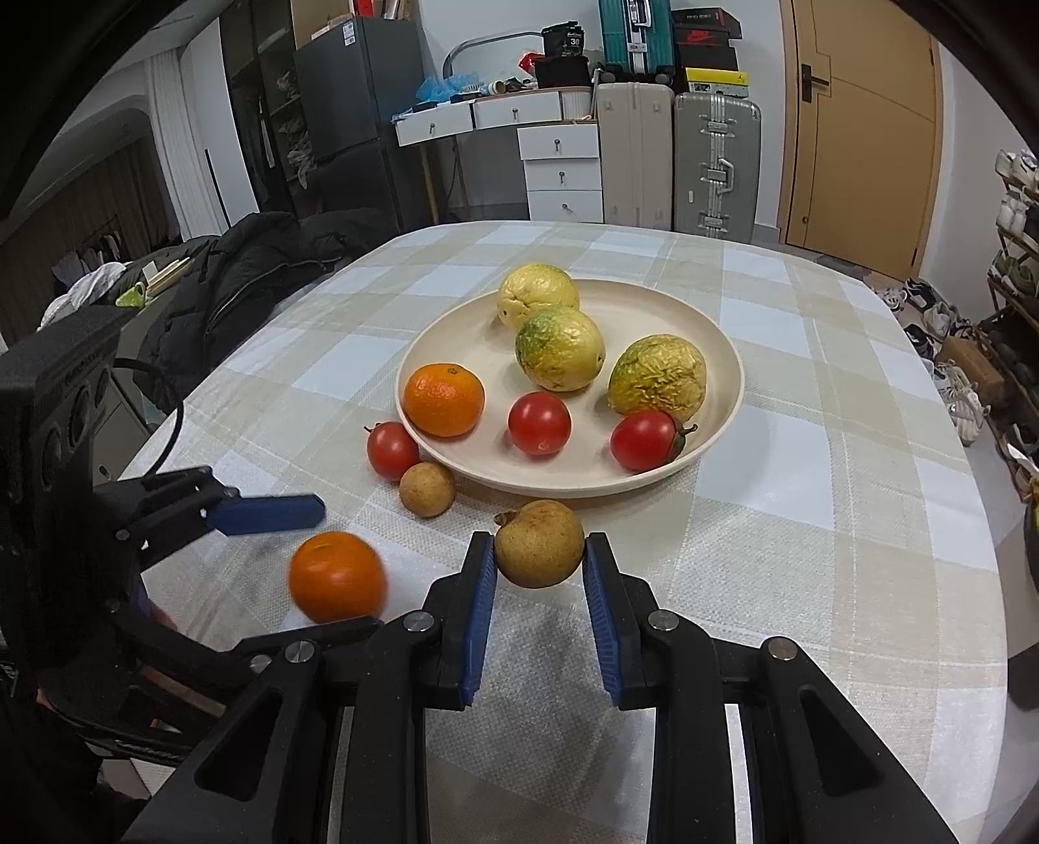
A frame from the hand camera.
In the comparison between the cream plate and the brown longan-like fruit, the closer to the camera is the brown longan-like fruit.
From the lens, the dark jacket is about 55 cm away.
